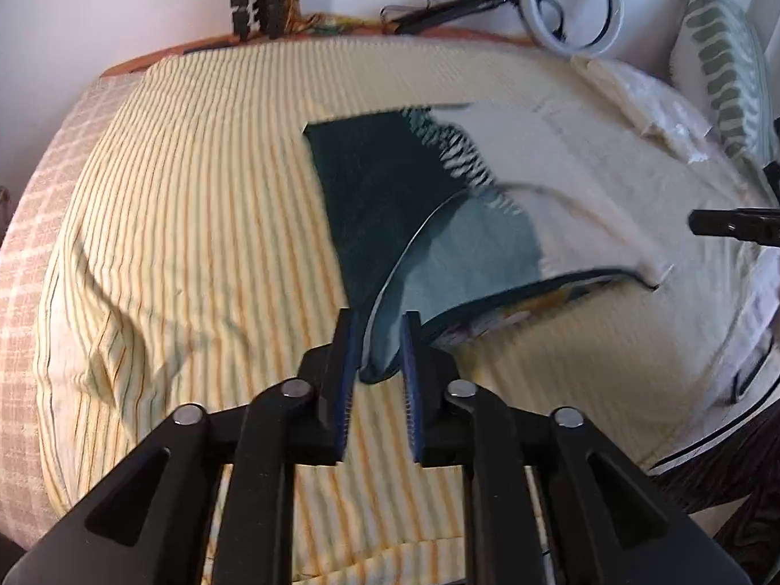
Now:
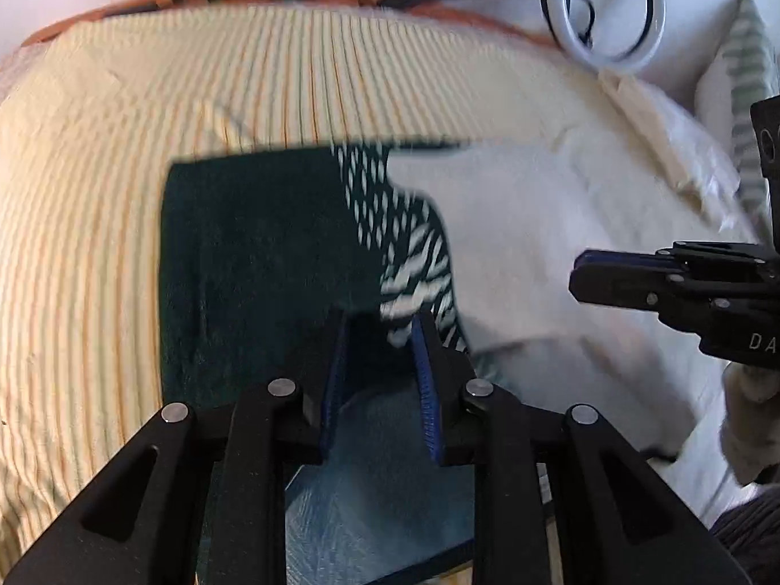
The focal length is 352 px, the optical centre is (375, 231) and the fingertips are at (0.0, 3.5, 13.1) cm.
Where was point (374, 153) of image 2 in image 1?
[422, 110]
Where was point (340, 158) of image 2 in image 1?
[404, 114]
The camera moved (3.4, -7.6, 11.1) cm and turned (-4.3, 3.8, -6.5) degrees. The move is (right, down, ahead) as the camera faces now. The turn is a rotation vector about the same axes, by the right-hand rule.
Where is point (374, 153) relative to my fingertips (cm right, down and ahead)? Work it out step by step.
Match in image 1: (422, 110)
Lens distortion: too large to triangulate
Depth by eye ≈ 15.9 cm
Right of the camera = (x - centre x) · depth / focal length = (374 - 375) · 15.9 / 352 = 0.0 cm
Down from the camera = (y - centre y) · depth / focal length = (153 - 231) · 15.9 / 352 = -3.5 cm
From the fingertips = (right, down, depth) - fingertips = (0.0, -3.5, 15.9) - (0.0, 3.5, 13.1) = (0.0, -7.0, 2.8) cm
Between the fingers? no
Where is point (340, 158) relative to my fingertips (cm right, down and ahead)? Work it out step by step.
Match in image 1: (404, 114)
Lens distortion: too large to triangulate
Depth by eye ≈ 15.4 cm
Right of the camera = (x - centre x) · depth / focal length = (340 - 375) · 15.4 / 352 = -1.5 cm
Down from the camera = (y - centre y) · depth / focal length = (158 - 231) · 15.4 / 352 = -3.2 cm
From the fingertips = (right, down, depth) - fingertips = (-1.5, -3.2, 15.4) - (0.0, 3.5, 13.1) = (-1.5, -6.7, 2.3) cm
Between the fingers? no
